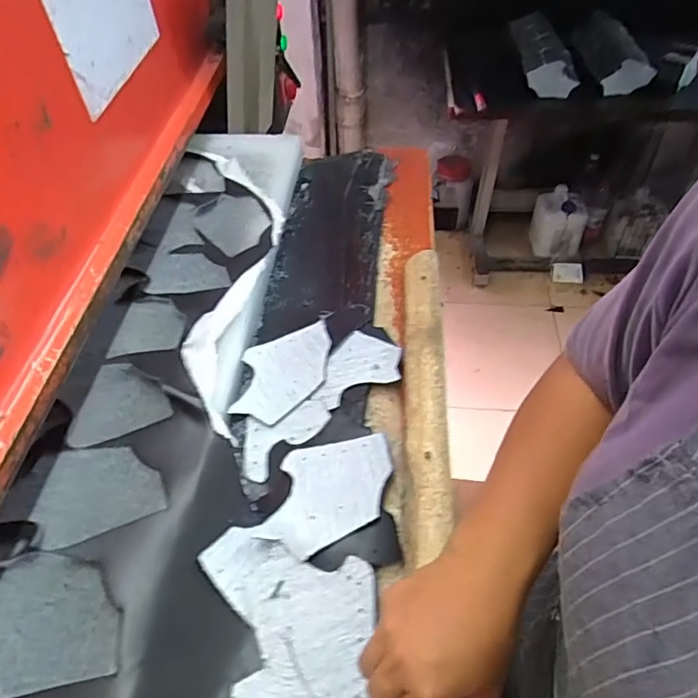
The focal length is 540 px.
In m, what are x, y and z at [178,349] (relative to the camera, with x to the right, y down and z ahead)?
(-0.189, 0.000, 0.601)

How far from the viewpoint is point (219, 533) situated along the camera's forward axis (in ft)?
1.55

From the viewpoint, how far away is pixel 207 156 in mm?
867

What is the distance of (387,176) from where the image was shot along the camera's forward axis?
0.83m

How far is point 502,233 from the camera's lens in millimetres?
2104

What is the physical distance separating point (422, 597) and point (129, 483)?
295mm

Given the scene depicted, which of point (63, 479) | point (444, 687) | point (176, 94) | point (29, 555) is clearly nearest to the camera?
point (444, 687)

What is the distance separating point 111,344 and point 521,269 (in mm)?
1770

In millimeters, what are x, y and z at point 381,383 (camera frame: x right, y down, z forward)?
(34, 36, 568)

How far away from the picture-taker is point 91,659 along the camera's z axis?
40.3 centimetres

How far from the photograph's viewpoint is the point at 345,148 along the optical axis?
2124mm

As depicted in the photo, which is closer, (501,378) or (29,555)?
(29,555)

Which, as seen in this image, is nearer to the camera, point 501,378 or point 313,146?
point 501,378

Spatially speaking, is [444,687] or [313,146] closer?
[444,687]

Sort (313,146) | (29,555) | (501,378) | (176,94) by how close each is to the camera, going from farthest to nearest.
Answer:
1. (313,146)
2. (501,378)
3. (176,94)
4. (29,555)

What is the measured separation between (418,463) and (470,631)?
173 mm

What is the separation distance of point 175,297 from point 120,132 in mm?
236

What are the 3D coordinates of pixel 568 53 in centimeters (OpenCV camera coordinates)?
(58.2, -78.2, 143.8)

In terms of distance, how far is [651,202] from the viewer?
186.0cm

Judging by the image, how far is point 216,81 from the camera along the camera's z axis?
2.986 feet

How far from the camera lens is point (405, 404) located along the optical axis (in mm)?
547

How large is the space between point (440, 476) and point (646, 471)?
0.25 meters

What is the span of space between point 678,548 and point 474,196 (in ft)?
7.05
